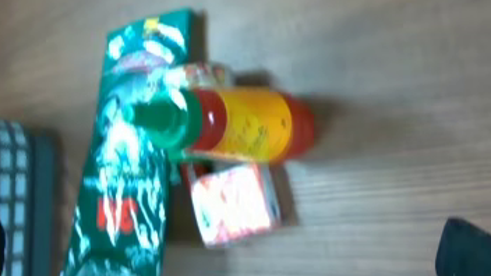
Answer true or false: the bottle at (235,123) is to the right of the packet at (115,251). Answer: True
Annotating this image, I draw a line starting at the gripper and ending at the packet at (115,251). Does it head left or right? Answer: Left
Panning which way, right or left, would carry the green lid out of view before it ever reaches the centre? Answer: Right
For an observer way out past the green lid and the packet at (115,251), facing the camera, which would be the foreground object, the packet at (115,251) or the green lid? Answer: The packet
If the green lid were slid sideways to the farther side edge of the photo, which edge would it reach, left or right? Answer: Right
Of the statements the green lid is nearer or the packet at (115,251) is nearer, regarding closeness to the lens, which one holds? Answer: The green lid is nearer
